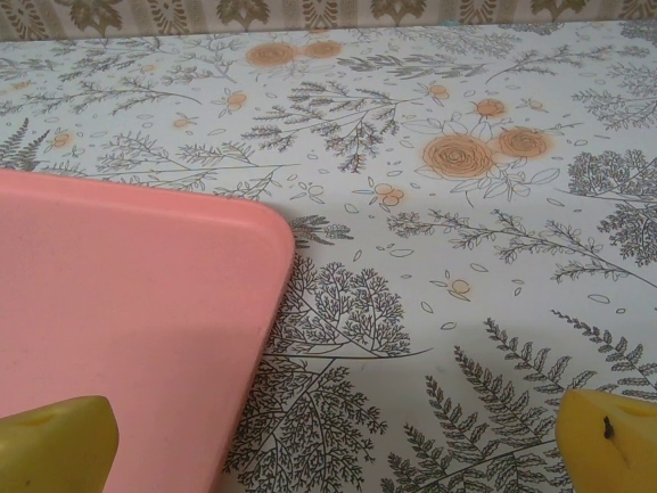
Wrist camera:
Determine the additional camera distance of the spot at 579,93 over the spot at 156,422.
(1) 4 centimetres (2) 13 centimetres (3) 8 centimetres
2
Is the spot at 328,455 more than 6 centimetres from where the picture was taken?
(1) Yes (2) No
1
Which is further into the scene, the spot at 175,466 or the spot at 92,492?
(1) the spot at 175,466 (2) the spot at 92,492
1
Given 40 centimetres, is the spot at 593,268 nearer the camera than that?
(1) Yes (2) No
1
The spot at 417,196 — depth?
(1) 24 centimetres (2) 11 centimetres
1
